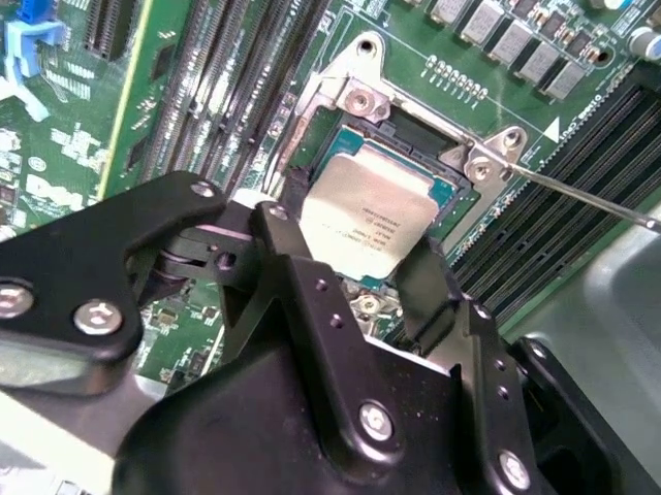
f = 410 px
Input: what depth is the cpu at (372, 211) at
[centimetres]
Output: Approx. 14.1cm
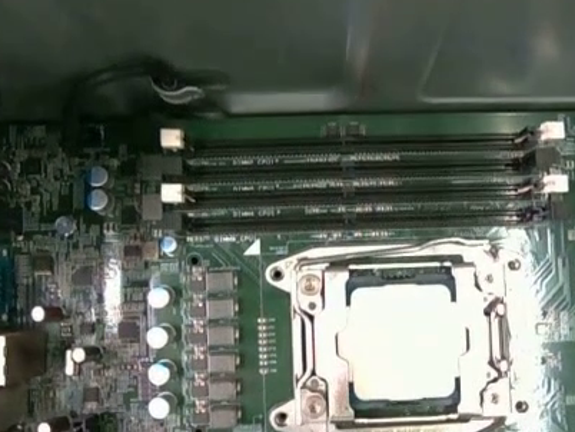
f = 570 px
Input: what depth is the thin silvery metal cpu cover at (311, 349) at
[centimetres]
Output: Approx. 21.3cm
